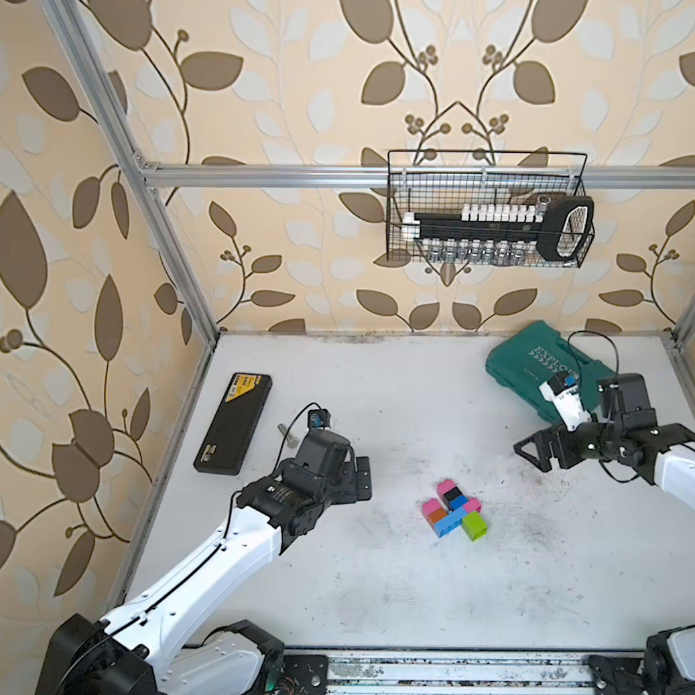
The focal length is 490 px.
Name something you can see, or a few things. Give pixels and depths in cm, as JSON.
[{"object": "black socket holder tool", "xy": [559, 228], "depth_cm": 84.9}]
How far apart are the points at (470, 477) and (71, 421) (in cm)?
69.7
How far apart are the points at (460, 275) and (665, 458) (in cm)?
65.9
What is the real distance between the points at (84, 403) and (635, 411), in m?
0.864
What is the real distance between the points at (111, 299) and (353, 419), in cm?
56.7
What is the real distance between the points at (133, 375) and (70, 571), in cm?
36.3
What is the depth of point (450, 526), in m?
0.900
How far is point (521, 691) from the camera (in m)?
0.755
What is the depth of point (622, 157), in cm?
91.7
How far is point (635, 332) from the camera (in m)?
1.254
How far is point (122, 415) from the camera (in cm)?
92.4
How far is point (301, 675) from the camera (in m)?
0.755
